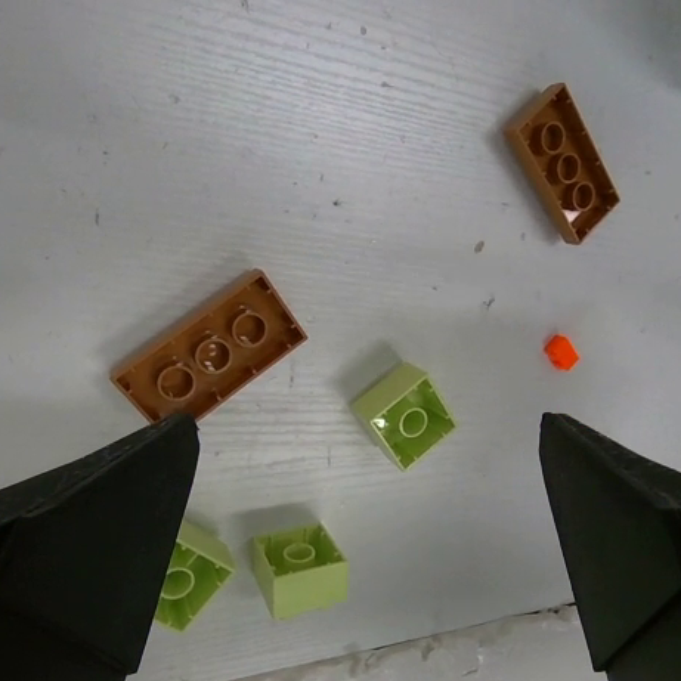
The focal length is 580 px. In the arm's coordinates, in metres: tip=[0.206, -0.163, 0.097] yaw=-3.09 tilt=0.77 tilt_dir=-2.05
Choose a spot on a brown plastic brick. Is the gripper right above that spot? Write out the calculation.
Brown plastic brick: pixel (243, 331)
Going straight down, the gripper lands at: (279, 359)
Offset right in the picture ≈ -0.011 m
Offset up in the picture ≈ 0.012 m
Picture right, in the arm's axes = (cos(yaw), sin(yaw)) = (cos(-3.09), sin(-3.09)) = (-0.999, -0.052)
Picture up, in the arm's axes = (-sin(yaw), cos(yaw)) = (0.052, -0.999)
Move = offset right × picture right + offset up × picture up = -0.011 × (-0.999, -0.052) + 0.012 × (0.052, -0.999) = (0.012, -0.011) m
Goal = tip + move = (0.206, -0.163) + (0.012, -0.011) = (0.218, -0.174) m
Distance to move = √(0.012² + (-0.011)²) = 0.016 m
Lined up (within 0.02 m)? 0.016 < 0.02, so yes
